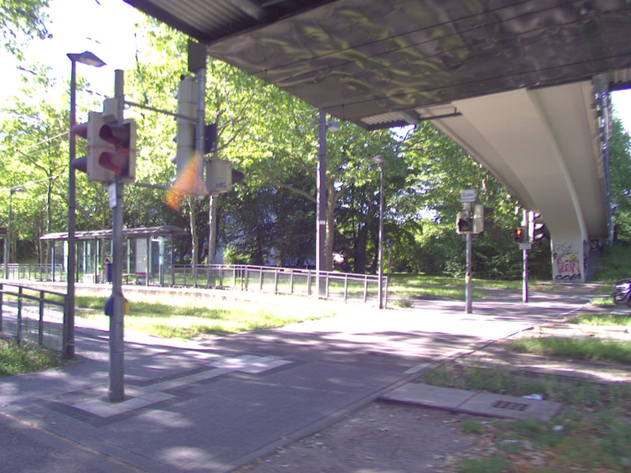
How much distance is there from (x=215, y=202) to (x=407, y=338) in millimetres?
13302

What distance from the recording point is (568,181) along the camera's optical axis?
2290 cm

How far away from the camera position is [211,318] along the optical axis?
11.9 m

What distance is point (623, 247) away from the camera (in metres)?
40.7

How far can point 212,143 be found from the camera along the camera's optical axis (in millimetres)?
6098

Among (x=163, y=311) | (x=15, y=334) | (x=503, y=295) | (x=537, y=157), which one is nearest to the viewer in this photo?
(x=15, y=334)

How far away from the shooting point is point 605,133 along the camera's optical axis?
18901 millimetres

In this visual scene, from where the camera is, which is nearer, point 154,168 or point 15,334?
point 15,334

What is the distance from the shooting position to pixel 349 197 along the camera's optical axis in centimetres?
4227

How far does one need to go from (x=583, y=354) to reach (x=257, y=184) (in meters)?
30.0

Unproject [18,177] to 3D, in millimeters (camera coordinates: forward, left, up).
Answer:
(35840, 22044, 4343)

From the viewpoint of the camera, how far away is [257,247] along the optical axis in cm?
5012

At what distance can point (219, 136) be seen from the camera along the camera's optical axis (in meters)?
6.05

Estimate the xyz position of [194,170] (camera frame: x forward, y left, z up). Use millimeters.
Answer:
(6126, 1476, 781)

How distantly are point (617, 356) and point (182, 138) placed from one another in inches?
258

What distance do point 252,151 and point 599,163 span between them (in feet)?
46.8

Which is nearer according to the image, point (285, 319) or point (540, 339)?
point (540, 339)

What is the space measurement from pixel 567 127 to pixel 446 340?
1076 centimetres

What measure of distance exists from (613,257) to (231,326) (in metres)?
35.9

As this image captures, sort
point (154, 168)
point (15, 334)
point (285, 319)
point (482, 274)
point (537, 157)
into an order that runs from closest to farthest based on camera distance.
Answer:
1. point (15, 334)
2. point (285, 319)
3. point (537, 157)
4. point (154, 168)
5. point (482, 274)

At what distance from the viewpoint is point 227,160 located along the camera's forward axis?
614 centimetres

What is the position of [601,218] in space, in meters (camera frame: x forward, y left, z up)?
(35.59, -17.80, 1.04)

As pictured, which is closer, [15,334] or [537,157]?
[15,334]
